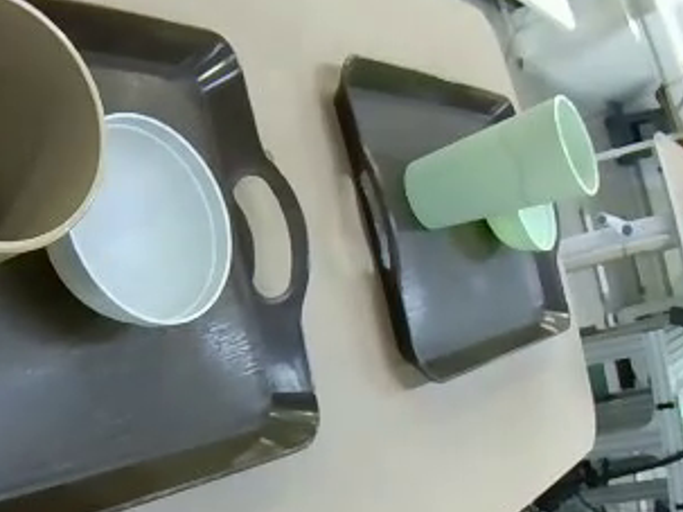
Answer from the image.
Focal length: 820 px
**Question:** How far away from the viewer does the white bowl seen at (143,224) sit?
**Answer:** Approximately 0.450m.

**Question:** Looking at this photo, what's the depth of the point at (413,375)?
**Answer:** Approximately 0.695m.

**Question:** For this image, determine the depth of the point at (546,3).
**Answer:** Approximately 1.494m.

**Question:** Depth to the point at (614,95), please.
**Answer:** Approximately 4.994m.

